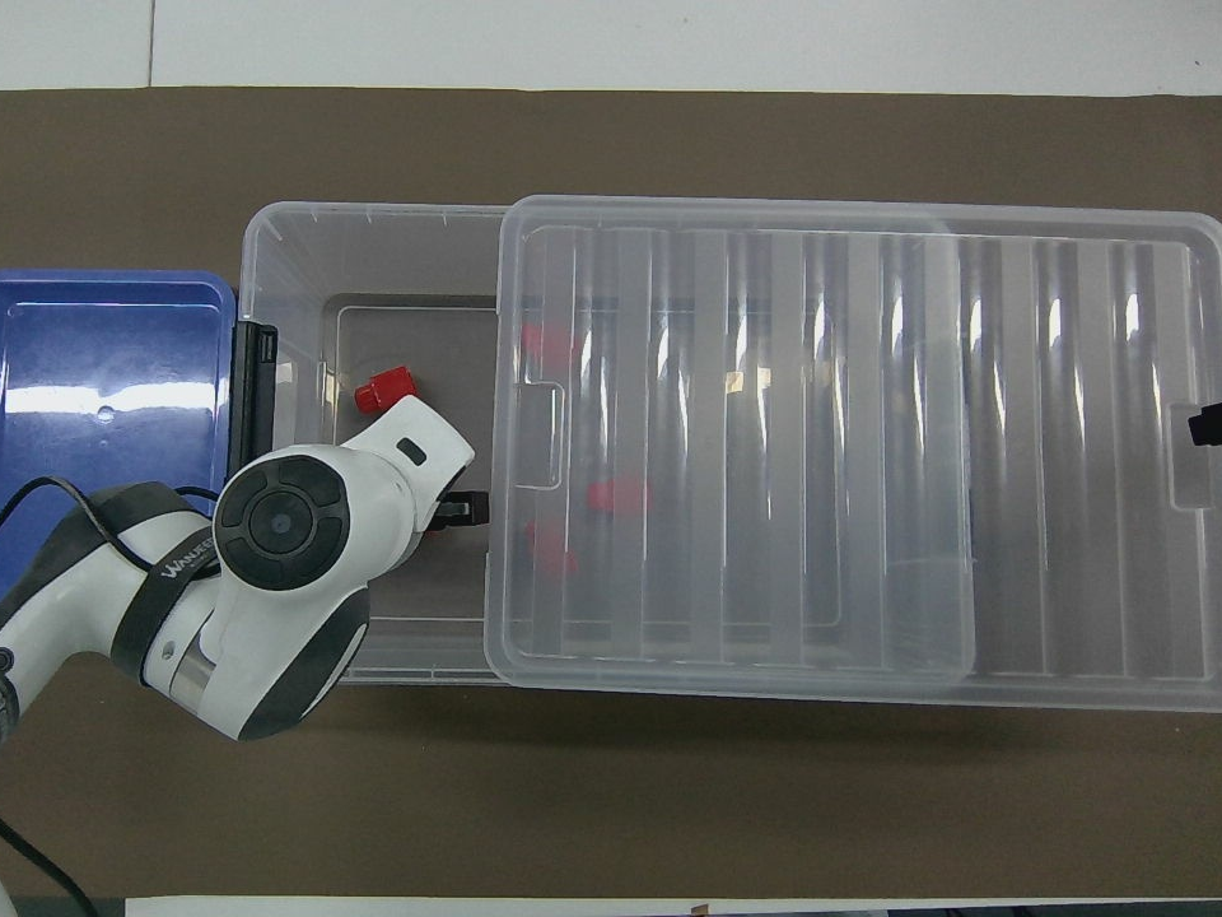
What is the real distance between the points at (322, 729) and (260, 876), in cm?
14.4
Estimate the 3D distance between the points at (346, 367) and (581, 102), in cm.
36.1
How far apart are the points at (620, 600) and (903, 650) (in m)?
0.22
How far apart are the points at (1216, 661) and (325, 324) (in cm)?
80.1
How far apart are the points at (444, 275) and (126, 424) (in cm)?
34.5
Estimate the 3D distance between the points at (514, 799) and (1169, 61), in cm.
100.8
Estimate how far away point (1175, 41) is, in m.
0.91
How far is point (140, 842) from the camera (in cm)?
81.3
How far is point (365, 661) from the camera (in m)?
0.84
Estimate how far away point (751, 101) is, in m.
0.90
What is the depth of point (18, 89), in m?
0.91
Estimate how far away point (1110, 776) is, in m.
0.82
